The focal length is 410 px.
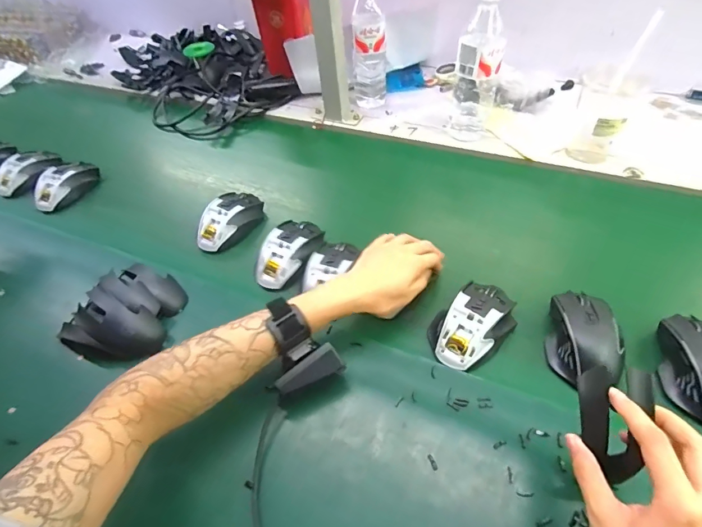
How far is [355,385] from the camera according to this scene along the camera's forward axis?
1.426ft

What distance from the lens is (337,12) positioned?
0.648m

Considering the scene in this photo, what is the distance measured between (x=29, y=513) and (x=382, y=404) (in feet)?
0.937

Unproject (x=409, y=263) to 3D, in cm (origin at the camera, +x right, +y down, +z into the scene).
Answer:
(6.4, 0.0, 44.8)

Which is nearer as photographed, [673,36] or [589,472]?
[589,472]

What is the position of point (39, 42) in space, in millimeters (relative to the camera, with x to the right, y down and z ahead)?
(-740, -525, 974)

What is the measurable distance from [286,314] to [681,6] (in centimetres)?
84.2

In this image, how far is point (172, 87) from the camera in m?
0.858

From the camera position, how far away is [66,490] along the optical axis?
24.9 centimetres

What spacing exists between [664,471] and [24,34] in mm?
1345

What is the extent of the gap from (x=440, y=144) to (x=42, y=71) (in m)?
1.015

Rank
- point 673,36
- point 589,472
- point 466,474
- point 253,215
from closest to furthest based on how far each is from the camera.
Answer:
point 589,472 → point 466,474 → point 253,215 → point 673,36

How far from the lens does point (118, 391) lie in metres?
0.345

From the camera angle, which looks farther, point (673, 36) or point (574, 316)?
point (673, 36)

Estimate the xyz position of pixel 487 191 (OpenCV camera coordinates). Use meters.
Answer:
(0.296, -0.156, 0.885)

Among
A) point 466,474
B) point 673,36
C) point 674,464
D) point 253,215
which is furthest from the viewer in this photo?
point 673,36

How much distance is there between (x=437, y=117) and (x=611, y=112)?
28.8cm

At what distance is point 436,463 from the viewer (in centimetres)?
38.0

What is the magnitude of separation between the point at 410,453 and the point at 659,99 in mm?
784

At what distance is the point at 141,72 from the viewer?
3.199 feet

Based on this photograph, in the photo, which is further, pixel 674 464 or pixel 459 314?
pixel 459 314

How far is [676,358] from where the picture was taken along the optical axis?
1.362 ft

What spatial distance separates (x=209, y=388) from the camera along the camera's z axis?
371mm
